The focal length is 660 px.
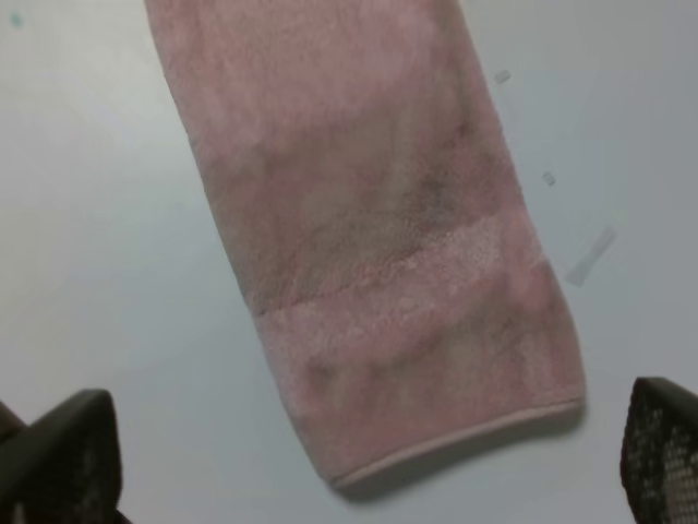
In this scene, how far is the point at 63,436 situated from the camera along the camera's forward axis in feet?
0.339

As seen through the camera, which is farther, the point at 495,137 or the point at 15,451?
the point at 495,137

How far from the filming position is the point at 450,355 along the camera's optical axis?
352mm

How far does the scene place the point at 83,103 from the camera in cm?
38.3

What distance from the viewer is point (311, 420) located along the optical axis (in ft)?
1.121

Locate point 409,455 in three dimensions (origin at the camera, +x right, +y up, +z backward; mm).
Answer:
(29, -97, -337)

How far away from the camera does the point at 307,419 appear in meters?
0.342

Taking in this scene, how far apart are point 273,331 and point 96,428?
242mm

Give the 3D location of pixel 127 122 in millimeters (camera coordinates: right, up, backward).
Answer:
(-128, 81, -383)

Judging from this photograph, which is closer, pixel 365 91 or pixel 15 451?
pixel 15 451

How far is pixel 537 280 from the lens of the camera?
36.0 cm

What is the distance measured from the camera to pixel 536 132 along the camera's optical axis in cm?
39.6

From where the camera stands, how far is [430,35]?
385mm

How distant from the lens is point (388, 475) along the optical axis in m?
0.366

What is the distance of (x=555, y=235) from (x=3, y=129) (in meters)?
0.321

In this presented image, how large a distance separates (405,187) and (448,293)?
63 mm

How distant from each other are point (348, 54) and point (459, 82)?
6.5 centimetres

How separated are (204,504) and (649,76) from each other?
1.178 ft

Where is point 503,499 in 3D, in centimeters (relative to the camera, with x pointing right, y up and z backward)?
(8.3, -12.8, -36.5)

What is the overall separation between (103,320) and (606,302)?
28.5 centimetres
